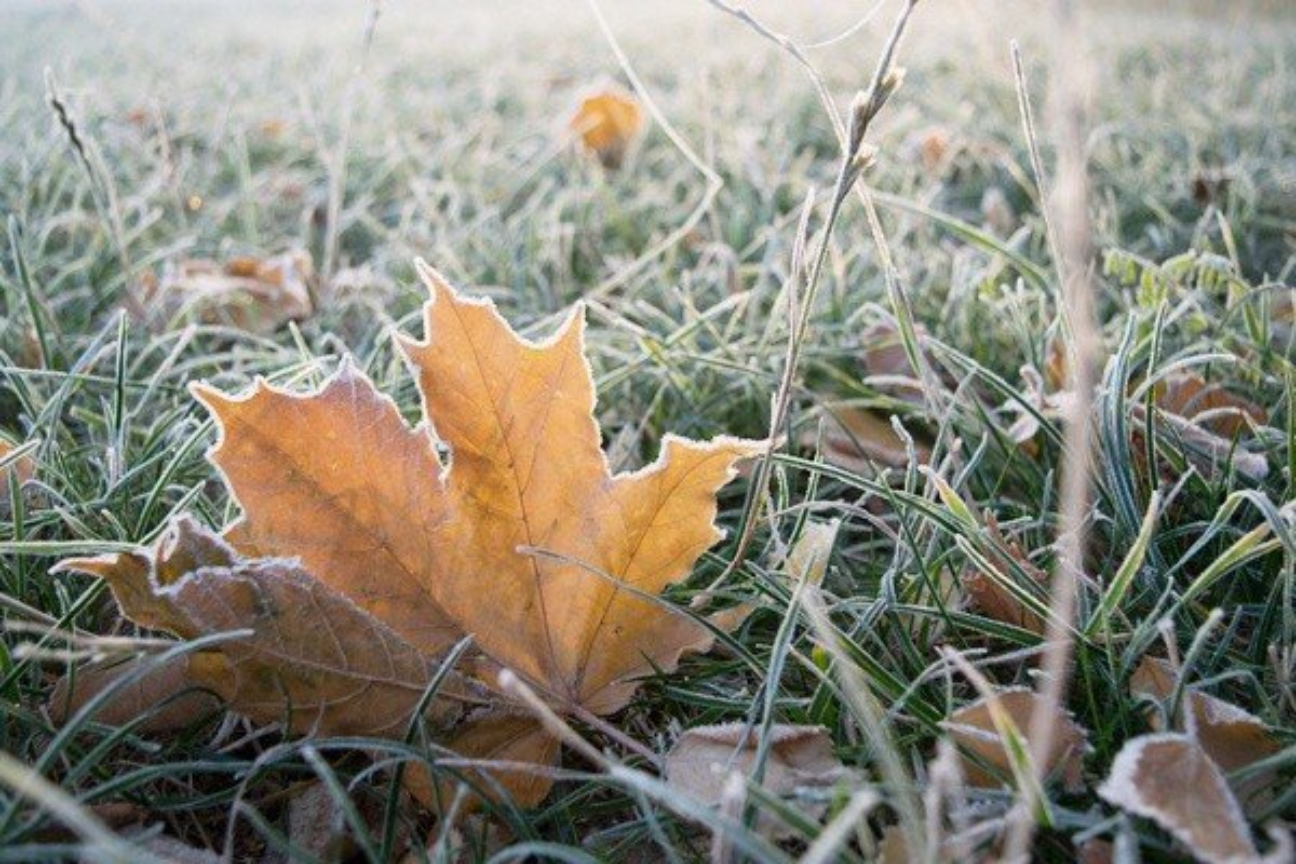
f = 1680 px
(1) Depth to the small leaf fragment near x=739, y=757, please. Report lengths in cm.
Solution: 33.9 cm.
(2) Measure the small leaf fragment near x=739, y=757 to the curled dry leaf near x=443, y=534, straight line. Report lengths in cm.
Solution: 7.5 cm.
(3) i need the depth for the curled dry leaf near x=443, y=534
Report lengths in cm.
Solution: 34.6 cm.
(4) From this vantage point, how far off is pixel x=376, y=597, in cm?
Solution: 34.7 cm.
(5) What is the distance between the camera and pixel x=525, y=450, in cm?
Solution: 34.7 cm.
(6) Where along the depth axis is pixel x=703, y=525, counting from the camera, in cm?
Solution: 35.4 cm.
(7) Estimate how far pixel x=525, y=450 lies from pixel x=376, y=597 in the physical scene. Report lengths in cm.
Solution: 4.3 cm.
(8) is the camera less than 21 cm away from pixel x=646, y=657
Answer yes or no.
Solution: No.
